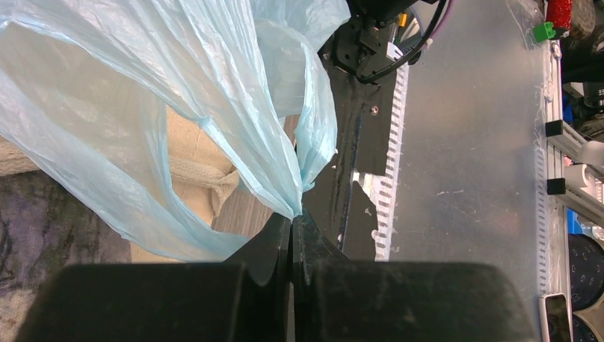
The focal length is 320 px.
Q1. How far is the blue bag at (166,89) from where the picture was taken? Tell me briefly.
A1. Approximately 4.8 inches.

Q2. What distance is there between point (285,179) and the blue bag at (166,89)? Tell me briefly.
A2. 2.2 inches

Q3. What's the distance between point (158,69) and point (492,315)? Tell me briefly.
A3. Best guess: 5.0 inches.

Q4. Check whether the distance from the camera to point (158,69) exceeds 7.2 inches. True or false?
A4. False

Q5. Could you estimate how far point (475,185) is from the camera? Tell me briefly.
A5. Estimated at 18.1 inches.

Q6. whats closer to the camera point (445,38) or point (492,315)
Tell me briefly.
A6. Going with point (492,315).

Q7. How much distance separates the camera from point (521,182)? Tell me briefly.
A7. 21.2 inches.

Q8. Estimate the distance that separates point (521,182) and point (475,185). Tell me briefly.
A8. Somewhere around 5.6 inches.

